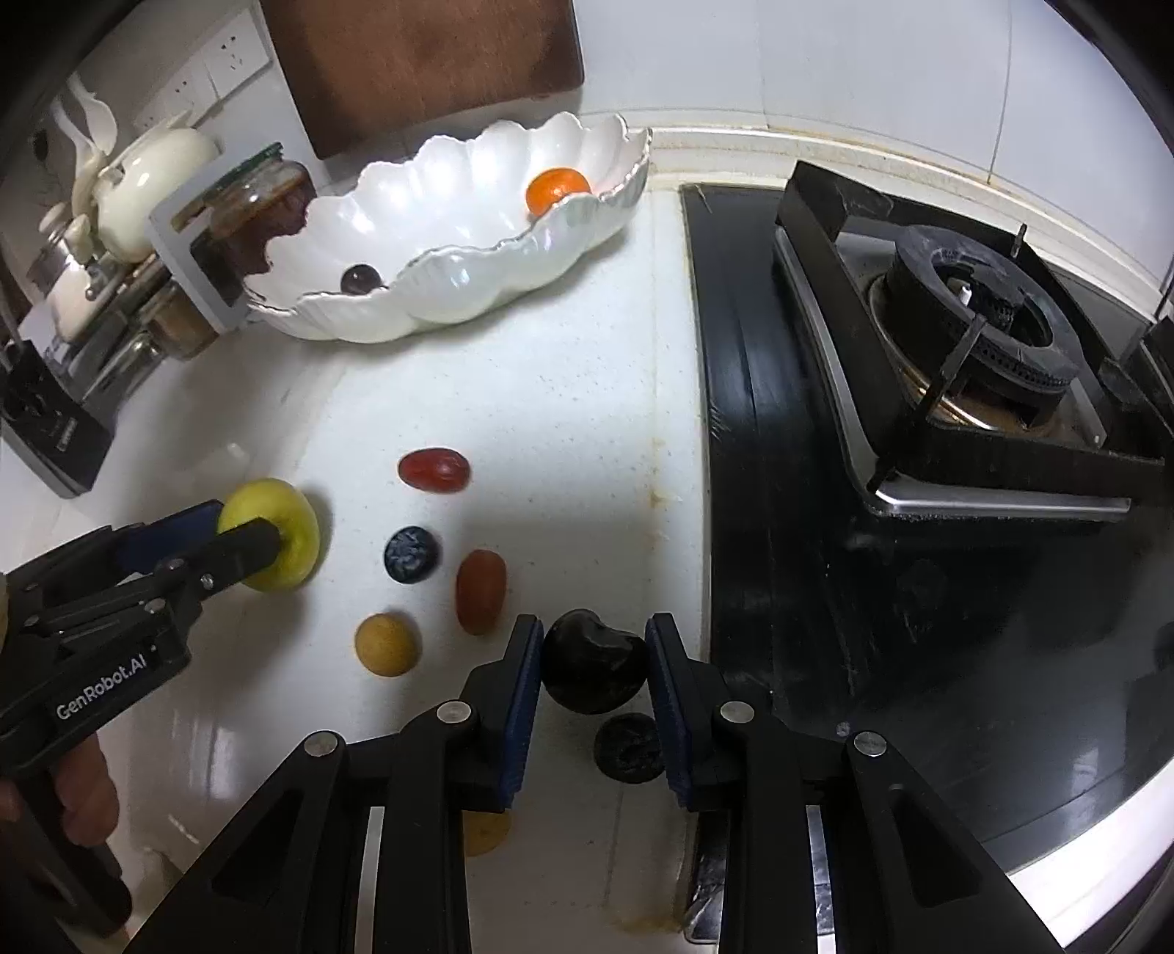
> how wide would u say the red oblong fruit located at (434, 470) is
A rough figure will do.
Approximately 0.02 metres.
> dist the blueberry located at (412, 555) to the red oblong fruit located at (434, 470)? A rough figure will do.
It comes to 0.04 metres.
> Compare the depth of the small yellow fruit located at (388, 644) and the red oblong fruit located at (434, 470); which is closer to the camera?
The small yellow fruit is nearer the lens.
